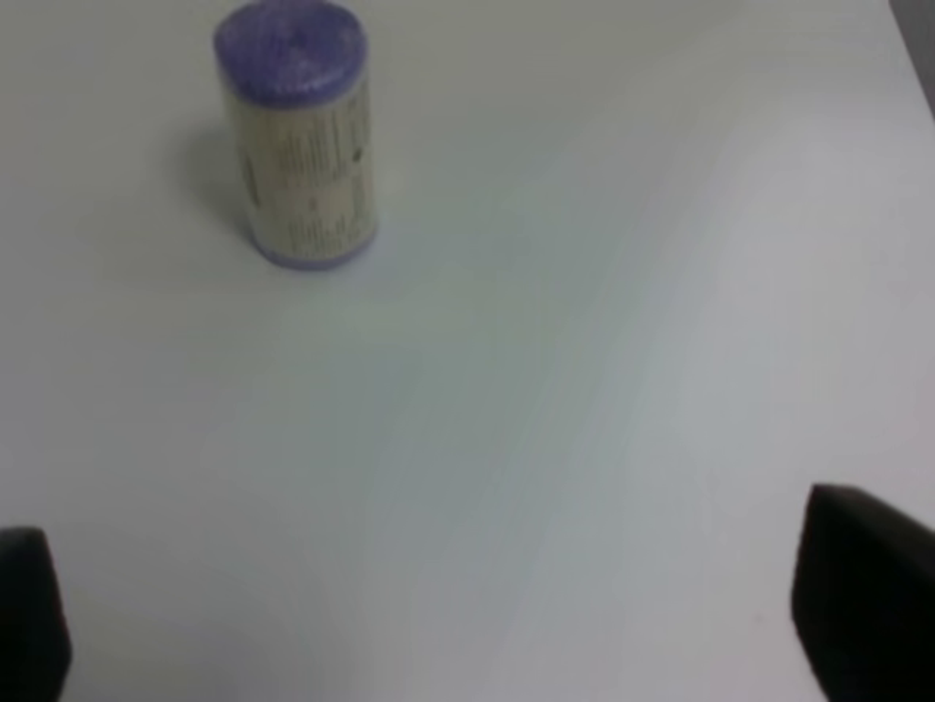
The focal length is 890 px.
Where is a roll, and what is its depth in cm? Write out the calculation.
Pixel: (300, 135)
Edges: (234, 137), (369, 130)
Apparent span = √((369 - 234)² + (137 - 130)²) = 135 px
Real span ≈ 5.8 cm
Depth = focal length · real span / apparent span = 890 · 5.8 / 135 = 38.2 cm
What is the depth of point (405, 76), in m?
0.536
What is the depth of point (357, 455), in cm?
40.0
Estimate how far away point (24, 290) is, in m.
0.438
